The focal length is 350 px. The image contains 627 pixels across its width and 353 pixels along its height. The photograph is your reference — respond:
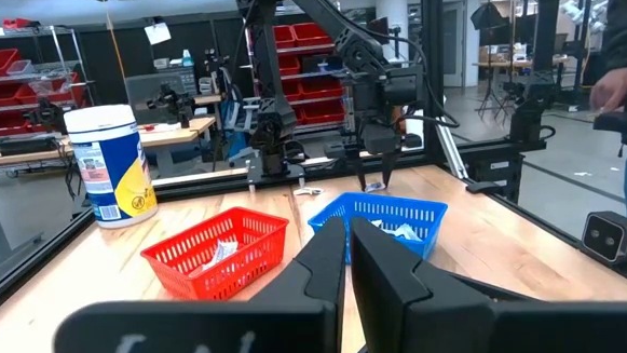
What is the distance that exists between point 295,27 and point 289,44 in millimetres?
188

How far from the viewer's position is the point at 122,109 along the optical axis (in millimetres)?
623

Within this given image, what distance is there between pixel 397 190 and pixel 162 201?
0.49 m

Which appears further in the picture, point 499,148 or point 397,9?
point 397,9

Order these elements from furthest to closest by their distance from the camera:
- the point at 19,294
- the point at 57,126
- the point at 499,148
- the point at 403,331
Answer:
the point at 57,126, the point at 499,148, the point at 19,294, the point at 403,331

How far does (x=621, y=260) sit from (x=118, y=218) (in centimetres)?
72.3

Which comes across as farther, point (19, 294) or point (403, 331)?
point (19, 294)

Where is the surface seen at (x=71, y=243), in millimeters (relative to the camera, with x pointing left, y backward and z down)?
(410, -593, 113)

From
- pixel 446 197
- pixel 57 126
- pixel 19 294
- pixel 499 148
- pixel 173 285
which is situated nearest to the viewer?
pixel 173 285

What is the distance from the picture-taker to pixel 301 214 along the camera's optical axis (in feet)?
1.99

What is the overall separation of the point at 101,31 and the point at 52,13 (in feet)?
1.97

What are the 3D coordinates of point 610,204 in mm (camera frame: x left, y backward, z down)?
(-1817, -2097, 171)

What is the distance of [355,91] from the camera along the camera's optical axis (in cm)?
60.5

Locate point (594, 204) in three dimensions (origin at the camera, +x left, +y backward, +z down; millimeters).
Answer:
(-1732, -2116, 172)

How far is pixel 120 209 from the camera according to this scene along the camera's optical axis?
61.6 cm

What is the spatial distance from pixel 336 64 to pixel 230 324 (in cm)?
381.7

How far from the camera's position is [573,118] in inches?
151.45

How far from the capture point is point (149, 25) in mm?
3825

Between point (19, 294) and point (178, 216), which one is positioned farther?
point (178, 216)

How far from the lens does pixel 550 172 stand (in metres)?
2.64

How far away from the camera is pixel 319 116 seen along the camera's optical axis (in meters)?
3.80

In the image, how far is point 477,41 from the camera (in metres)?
4.03

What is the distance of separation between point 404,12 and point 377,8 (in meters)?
0.30
